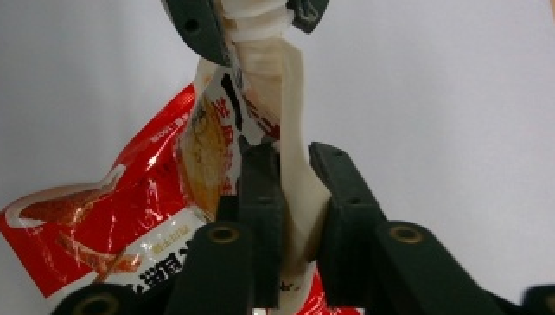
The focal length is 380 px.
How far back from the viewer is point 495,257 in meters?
0.320

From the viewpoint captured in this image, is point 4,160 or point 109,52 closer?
point 4,160

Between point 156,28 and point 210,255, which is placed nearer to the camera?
point 210,255

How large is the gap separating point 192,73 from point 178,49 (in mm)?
21

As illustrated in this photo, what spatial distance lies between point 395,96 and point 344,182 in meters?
0.257

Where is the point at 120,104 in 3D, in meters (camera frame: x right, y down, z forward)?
(-0.109, -0.037, 0.254)

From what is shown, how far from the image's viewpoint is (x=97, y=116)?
248 mm

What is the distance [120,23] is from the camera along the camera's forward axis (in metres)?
0.263

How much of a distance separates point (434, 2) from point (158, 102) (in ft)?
0.873

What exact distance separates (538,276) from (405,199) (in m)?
0.138

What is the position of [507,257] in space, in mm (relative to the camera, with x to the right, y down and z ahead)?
(191, 83, 323)

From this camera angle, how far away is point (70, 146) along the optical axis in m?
0.240

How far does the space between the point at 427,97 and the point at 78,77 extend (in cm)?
27.7

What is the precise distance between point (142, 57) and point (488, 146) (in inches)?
11.71

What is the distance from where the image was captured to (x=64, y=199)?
0.716ft

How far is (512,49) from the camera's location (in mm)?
365

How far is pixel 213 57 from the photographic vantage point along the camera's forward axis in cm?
7.9

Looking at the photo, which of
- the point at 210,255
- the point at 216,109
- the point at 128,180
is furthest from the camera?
the point at 128,180

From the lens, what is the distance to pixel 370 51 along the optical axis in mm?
320

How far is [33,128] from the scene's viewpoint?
0.235m

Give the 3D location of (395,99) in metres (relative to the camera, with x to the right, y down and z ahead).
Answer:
(0.098, -0.049, 0.318)

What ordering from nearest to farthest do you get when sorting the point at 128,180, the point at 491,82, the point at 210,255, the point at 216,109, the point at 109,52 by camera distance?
the point at 210,255, the point at 216,109, the point at 128,180, the point at 109,52, the point at 491,82

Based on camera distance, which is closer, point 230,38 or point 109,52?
point 230,38
